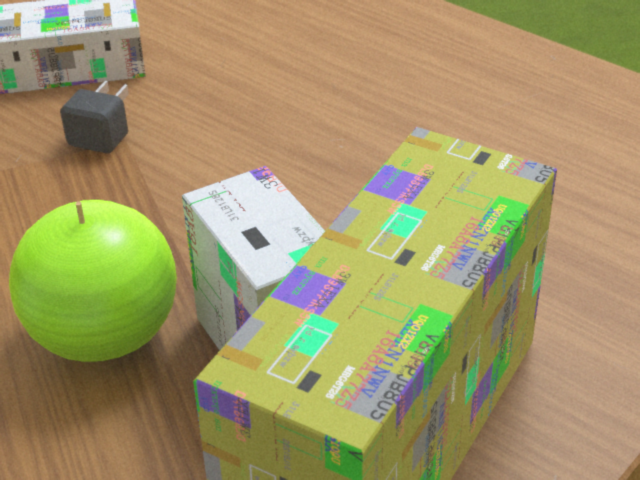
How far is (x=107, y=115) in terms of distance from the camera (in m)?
0.615

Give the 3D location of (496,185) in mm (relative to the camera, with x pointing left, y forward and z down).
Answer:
(-69, 439, -21)

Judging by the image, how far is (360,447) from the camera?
341mm

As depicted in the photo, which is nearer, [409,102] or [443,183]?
[443,183]

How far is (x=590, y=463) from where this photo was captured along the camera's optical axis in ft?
1.507

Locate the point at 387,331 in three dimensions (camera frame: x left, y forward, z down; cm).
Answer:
(-2.3, 37.9, 3.1)

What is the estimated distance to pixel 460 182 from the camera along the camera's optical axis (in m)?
0.441

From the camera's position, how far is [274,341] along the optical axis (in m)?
0.376

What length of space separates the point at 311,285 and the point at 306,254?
0.017 meters

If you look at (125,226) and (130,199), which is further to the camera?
(130,199)

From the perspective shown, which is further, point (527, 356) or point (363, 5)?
point (363, 5)

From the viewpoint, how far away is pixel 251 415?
1.178 feet

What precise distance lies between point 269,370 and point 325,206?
0.766ft

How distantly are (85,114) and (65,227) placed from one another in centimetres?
15.4

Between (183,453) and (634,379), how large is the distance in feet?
0.648

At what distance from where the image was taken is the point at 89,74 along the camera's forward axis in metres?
0.683

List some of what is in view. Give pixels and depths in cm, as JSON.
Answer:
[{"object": "charger", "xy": [95, 119], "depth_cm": 61.4}]

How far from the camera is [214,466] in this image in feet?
1.277
